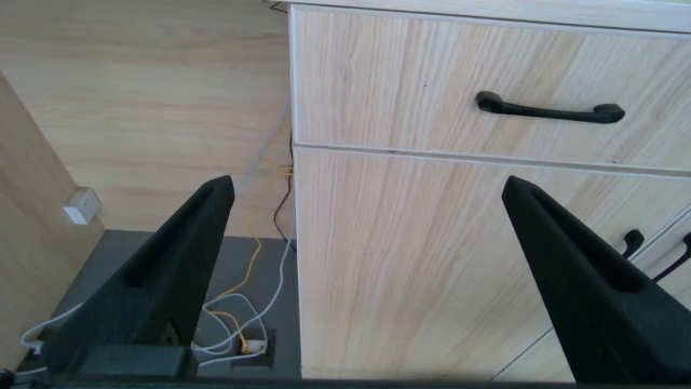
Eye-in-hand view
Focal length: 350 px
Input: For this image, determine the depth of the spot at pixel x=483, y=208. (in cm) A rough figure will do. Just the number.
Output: 39
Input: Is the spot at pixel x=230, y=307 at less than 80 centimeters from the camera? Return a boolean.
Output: false
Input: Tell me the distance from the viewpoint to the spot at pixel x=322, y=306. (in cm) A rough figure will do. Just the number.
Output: 58
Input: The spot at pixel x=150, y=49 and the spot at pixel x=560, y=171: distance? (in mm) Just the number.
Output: 801
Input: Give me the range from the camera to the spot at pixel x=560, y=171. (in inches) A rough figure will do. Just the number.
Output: 14
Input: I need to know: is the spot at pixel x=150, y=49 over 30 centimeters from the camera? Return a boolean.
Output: true
